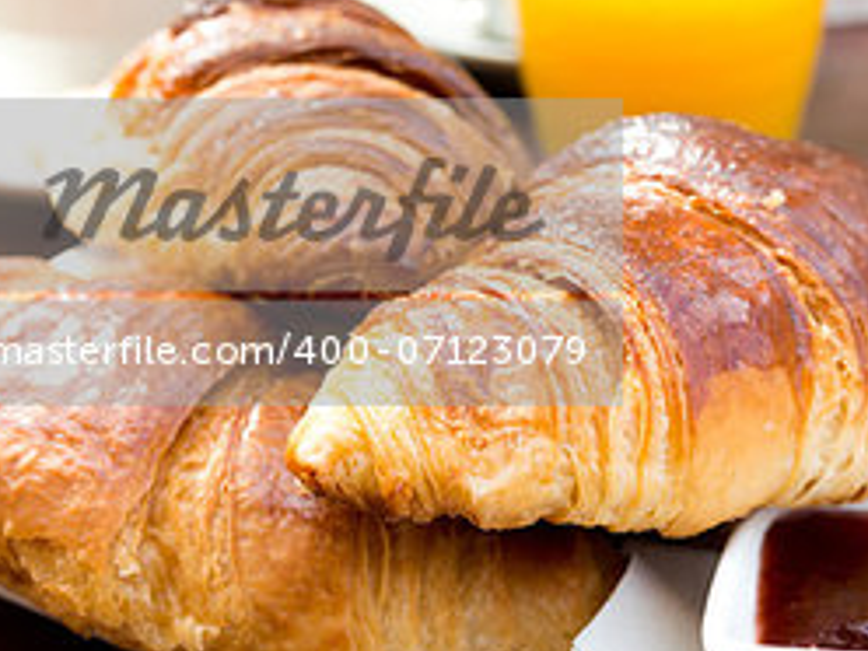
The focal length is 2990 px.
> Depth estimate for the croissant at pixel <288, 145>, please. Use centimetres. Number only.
61.8
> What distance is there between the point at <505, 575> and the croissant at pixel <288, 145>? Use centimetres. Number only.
11.0
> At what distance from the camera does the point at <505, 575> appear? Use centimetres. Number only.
55.6
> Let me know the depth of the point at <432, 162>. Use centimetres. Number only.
61.8
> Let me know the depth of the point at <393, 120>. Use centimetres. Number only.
62.6
